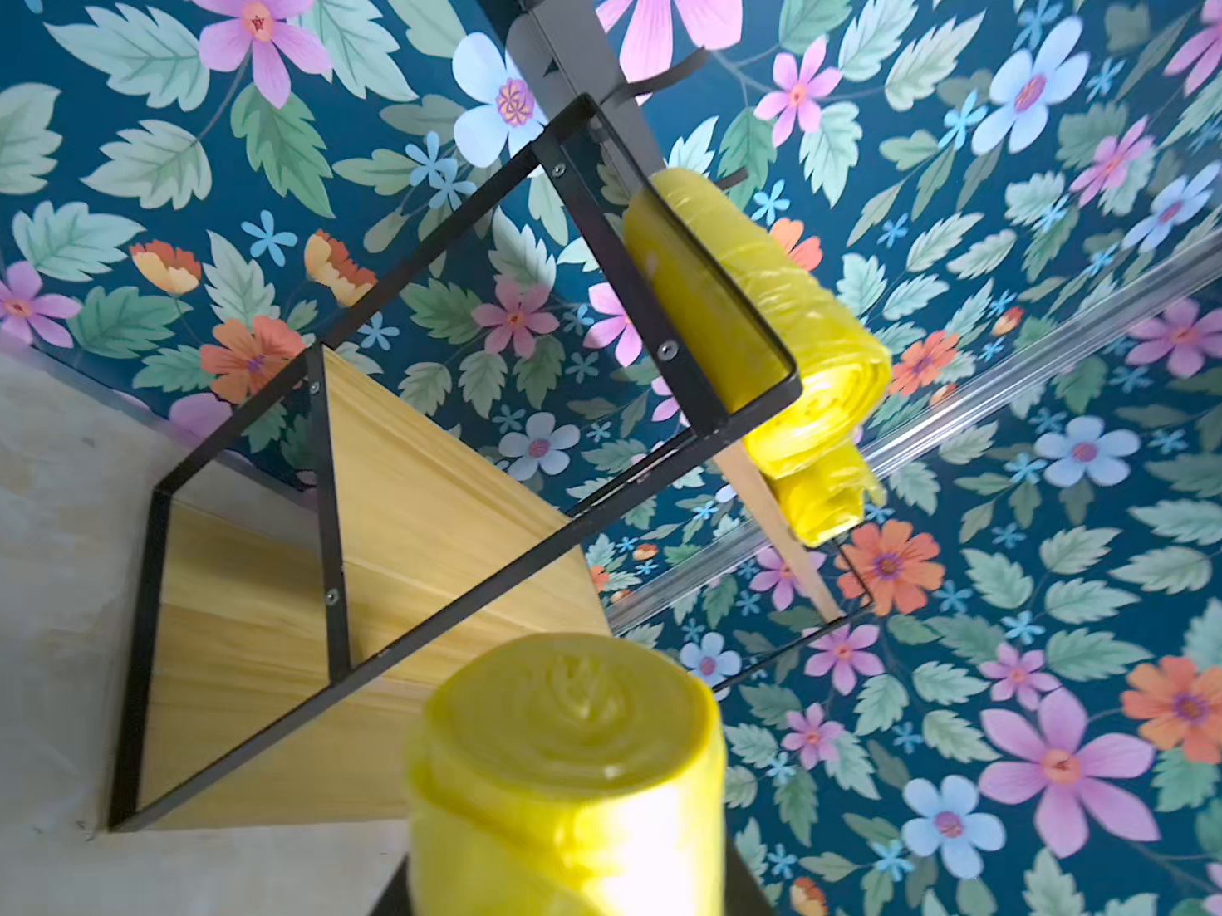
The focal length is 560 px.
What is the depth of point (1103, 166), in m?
0.529
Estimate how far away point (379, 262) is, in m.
0.423
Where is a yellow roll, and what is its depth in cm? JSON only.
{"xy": [565, 773], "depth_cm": 6.0}
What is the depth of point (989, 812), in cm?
58.8
